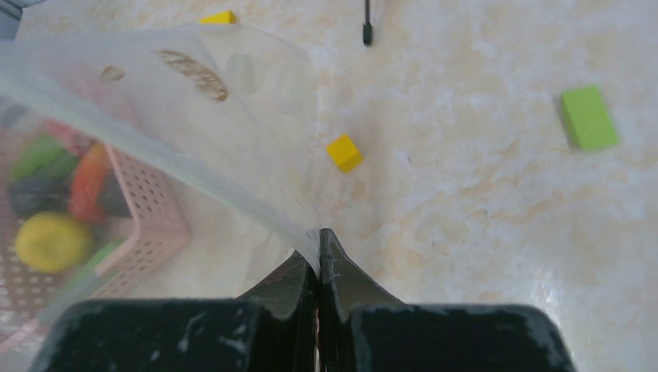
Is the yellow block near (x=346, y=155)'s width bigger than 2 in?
no
